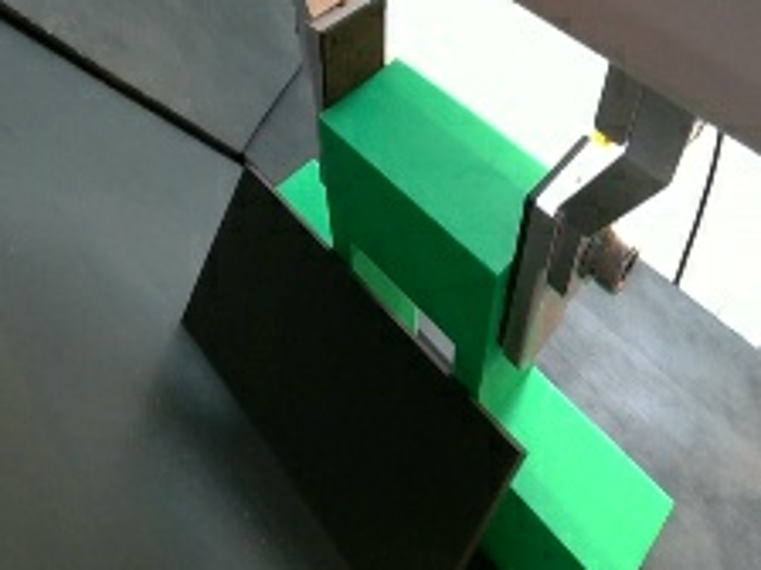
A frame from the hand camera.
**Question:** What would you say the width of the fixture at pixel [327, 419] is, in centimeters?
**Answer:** My estimate is 5.1cm.

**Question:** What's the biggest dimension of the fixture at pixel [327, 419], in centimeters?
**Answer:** Estimated 11.7cm.

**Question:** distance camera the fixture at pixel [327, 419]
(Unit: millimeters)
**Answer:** Roughly 155mm from the viewpoint.

